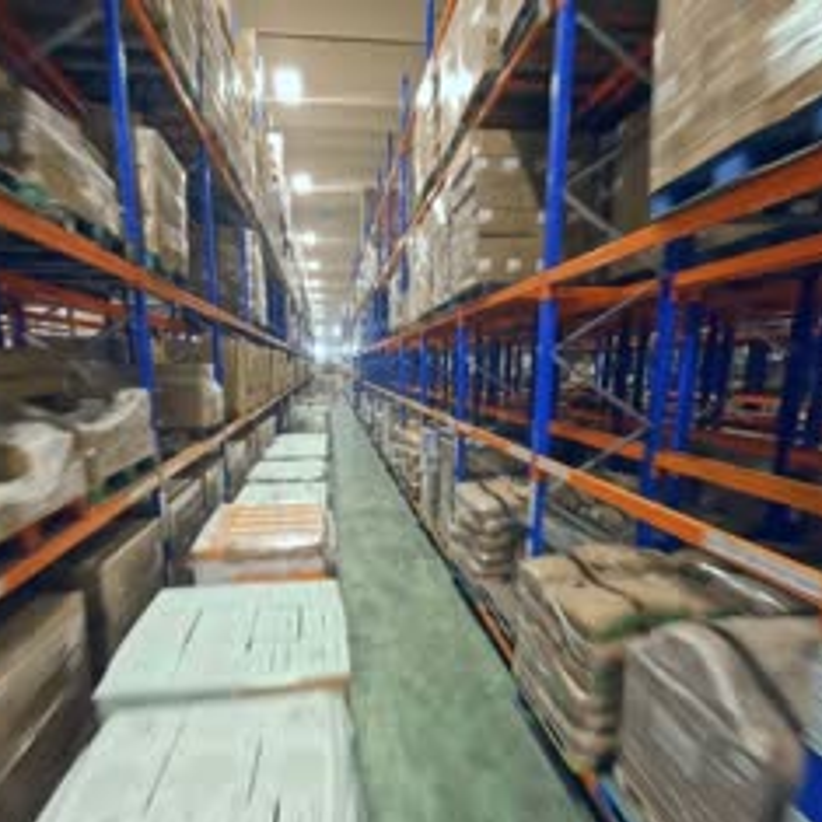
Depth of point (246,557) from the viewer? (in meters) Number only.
3.77
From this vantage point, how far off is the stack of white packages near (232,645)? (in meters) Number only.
2.67
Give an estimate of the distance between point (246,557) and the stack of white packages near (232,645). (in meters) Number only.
1.13
